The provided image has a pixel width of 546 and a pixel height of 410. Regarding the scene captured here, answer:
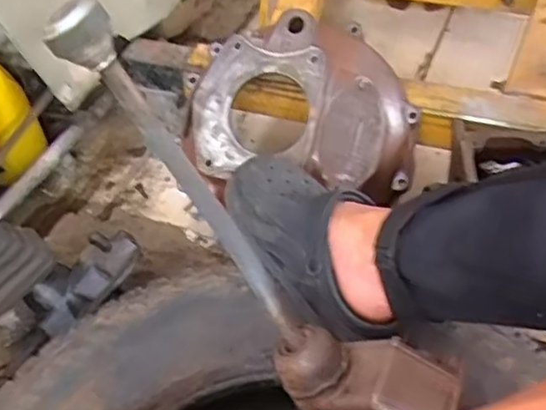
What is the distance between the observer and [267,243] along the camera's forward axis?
27.32 inches

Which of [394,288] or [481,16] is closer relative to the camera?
[394,288]

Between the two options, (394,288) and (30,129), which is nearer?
(394,288)

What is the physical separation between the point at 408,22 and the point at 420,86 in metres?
0.457

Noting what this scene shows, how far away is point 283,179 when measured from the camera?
29.15 inches

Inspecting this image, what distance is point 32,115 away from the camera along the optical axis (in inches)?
41.50

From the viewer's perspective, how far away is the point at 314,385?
21.16 inches

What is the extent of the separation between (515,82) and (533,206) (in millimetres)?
588

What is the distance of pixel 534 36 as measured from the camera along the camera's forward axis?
3.526ft

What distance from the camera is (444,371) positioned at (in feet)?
1.816

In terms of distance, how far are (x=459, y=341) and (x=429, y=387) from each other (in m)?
0.156

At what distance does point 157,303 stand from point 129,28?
0.571 metres

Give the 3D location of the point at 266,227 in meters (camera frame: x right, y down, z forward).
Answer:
(-0.007, 0.024, 0.697)

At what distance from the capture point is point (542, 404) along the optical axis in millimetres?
353

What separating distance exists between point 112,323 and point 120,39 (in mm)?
576

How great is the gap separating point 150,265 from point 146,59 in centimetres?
34.9

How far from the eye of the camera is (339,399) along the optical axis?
1.765 ft

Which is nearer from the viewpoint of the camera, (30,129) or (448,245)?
(448,245)

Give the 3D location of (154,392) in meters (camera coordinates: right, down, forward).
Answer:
(-0.125, 0.198, 0.684)

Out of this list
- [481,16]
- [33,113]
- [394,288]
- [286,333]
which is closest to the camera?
[286,333]

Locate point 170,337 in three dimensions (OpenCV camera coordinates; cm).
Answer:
(-11.1, 14.3, 70.0)

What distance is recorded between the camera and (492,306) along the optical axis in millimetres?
570

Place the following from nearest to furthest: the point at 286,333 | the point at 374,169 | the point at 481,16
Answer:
the point at 286,333 < the point at 374,169 < the point at 481,16
